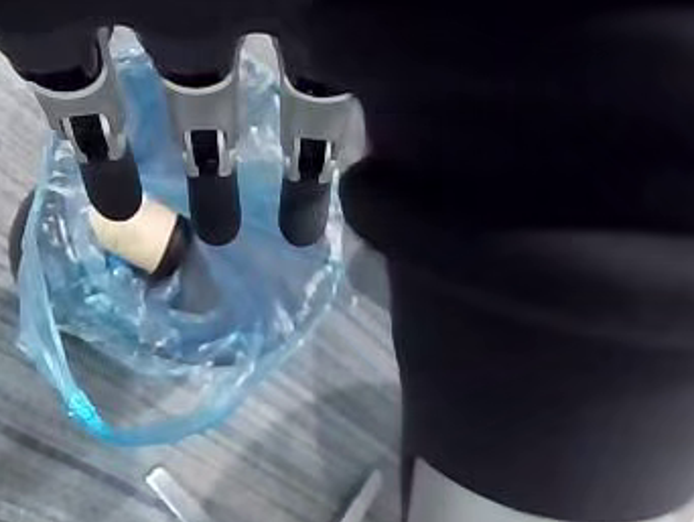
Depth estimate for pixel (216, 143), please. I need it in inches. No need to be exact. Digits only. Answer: 6
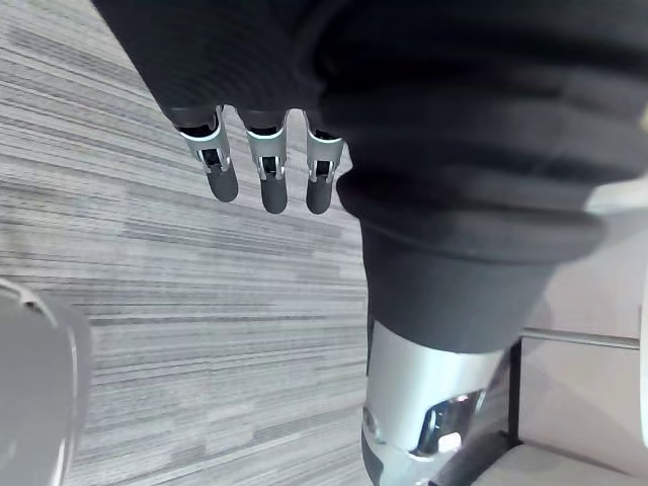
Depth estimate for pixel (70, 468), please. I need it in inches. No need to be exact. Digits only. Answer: 20
